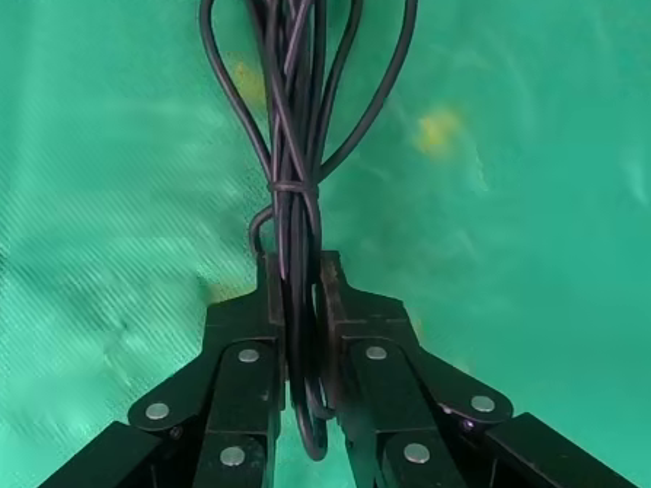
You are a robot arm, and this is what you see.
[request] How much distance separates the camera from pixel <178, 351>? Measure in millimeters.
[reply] 170 millimeters.
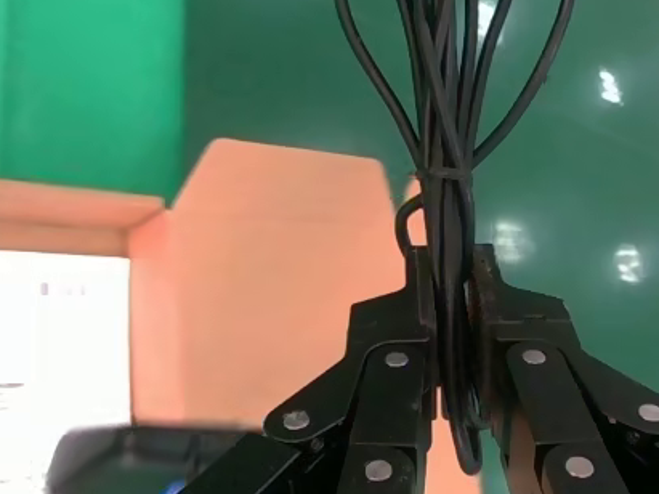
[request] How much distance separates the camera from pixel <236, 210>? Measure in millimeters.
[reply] 423 millimeters.
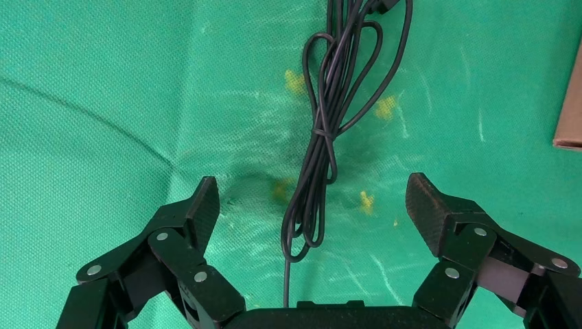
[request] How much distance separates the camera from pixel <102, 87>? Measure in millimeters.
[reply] 140 millimeters.
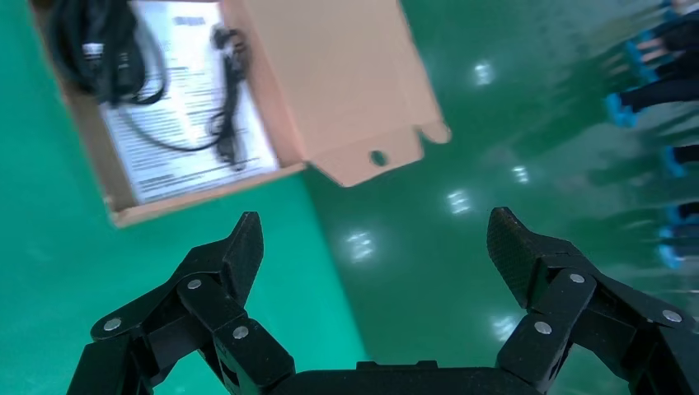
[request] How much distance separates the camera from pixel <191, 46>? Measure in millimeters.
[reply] 369 millimeters.
